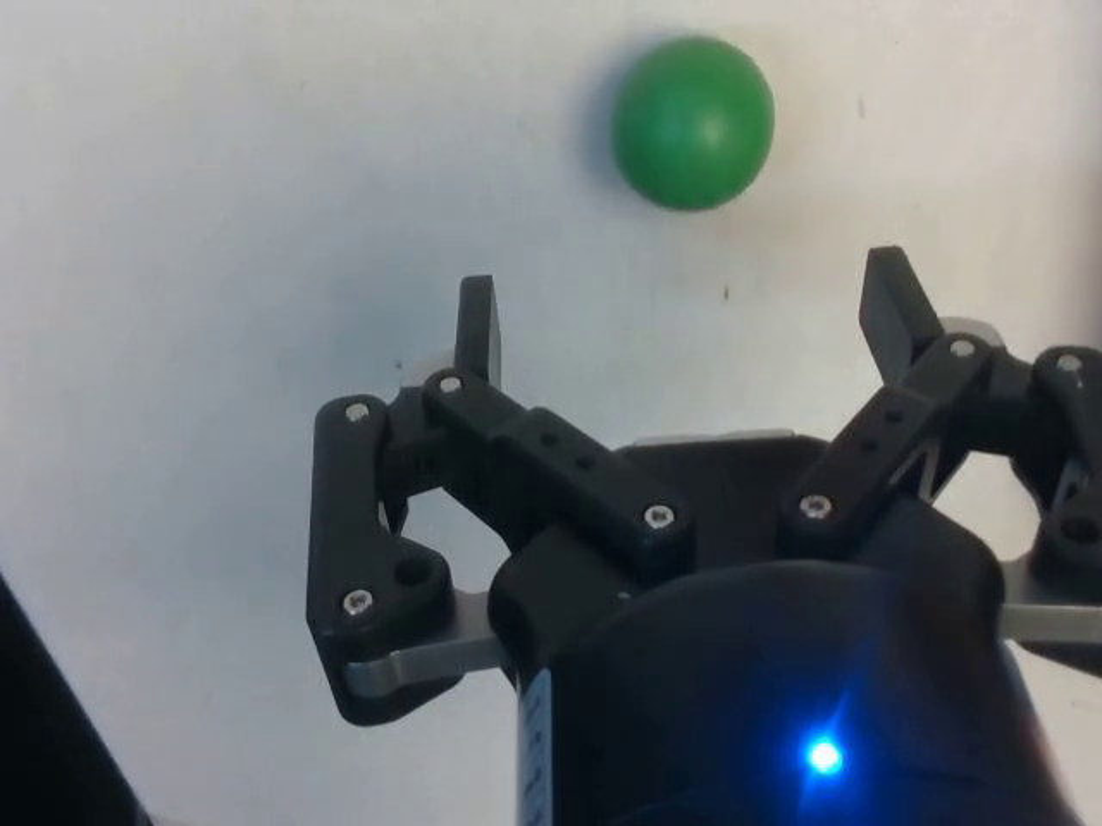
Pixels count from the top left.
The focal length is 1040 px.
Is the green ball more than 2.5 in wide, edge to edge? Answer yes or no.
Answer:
No.
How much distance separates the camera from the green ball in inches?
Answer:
10.1 in.
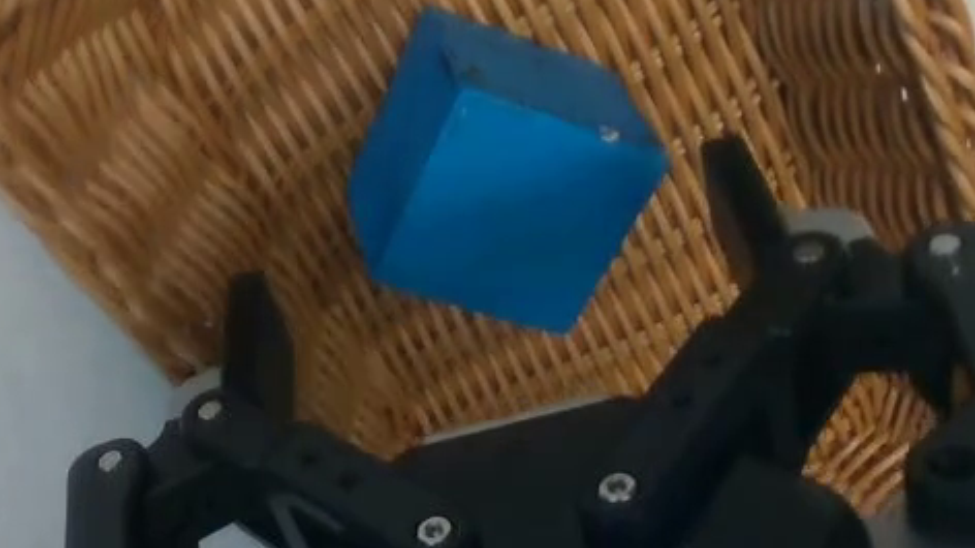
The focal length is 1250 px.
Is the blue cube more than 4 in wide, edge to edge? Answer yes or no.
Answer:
No.
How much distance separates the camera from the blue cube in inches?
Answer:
10.3 in.
